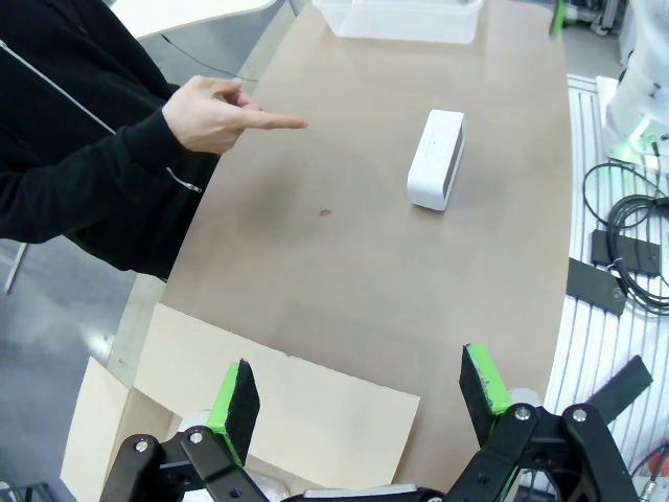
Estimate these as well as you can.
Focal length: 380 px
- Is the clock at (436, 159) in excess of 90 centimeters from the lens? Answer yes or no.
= no
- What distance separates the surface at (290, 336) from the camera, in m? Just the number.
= 0.513
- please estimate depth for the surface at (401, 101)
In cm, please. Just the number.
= 59.9
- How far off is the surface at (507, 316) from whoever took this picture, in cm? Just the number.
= 44.1
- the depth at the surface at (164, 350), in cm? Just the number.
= 43.0
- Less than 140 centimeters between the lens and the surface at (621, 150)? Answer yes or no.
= yes
